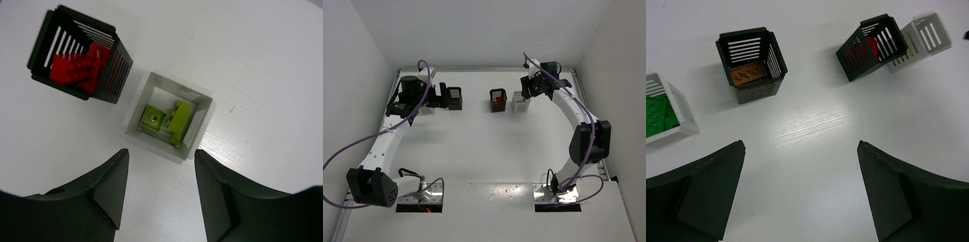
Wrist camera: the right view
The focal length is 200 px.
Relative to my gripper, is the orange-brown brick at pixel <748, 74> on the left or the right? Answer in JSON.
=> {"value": "left"}
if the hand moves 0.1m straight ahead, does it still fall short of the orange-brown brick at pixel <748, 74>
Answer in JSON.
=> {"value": true}
